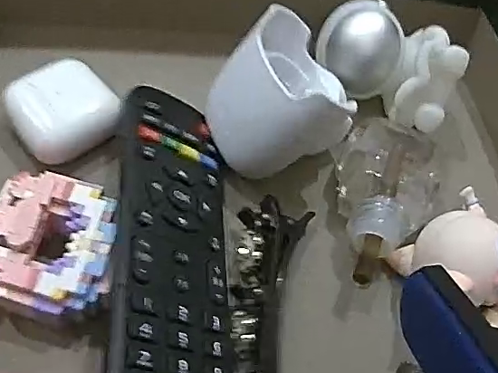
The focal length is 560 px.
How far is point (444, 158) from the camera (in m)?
0.249
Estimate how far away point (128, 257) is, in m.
0.171
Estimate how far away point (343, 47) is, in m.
0.244
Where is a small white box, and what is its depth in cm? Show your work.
Position in the image: (63, 109)
Endpoints: (17, 135), (105, 83)
Apparent span = √((105 − 17)² + (135 − 83)²) = 102 px
Real span ≈ 4.2 cm
Distance = focal length × real span ÷ apparent span = 560 × 4.2 ÷ 102 = 23.1 cm
